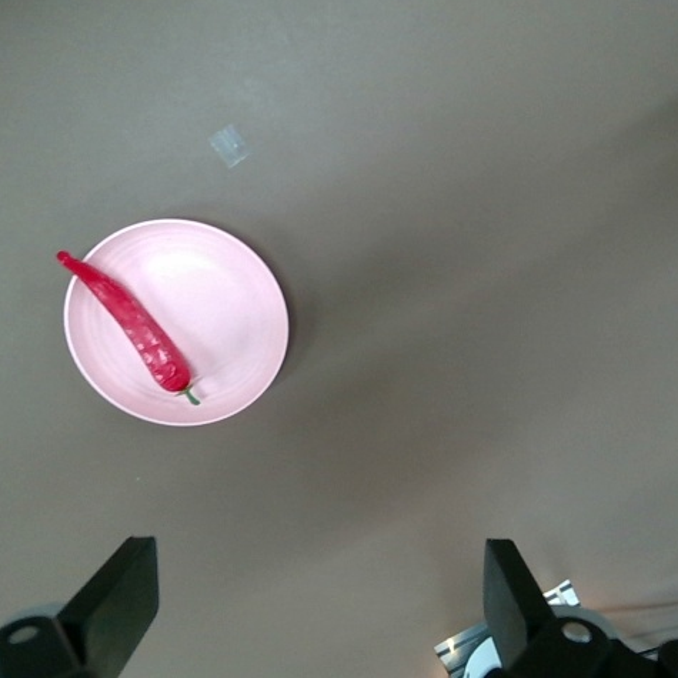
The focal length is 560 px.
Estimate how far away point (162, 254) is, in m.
0.499
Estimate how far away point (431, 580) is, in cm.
67.3
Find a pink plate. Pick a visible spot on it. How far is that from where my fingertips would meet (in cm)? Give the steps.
Where the fingertips would meet: pixel (323, 550), depth ~ 16.4 cm
Pink plate: pixel (200, 281), depth ~ 51.2 cm
Forward = object depth - fingertip depth = 51.2 - 16.4 = 34.8 cm
Right of the fingertips ~ -13.6 cm
Down from the fingertips ~ -11.8 cm
Distance = sqrt(forward**2 + right**2 + down**2) = sqrt(34.8**2 + (-13.6)**2 + (-11.8)**2) = 39.2 cm
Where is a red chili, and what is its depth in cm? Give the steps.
Pixel: (162, 357)
Edges: (84, 262), (198, 403)
Apparent size = sqrt((198 - 84)**2 + (403 - 262)**2) = 181 px
Real size ~ 16.6 cm
Depth = focal length * real size / apparent size = 560 * 16.6 / 181 = 51.4 cm
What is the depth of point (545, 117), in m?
0.510
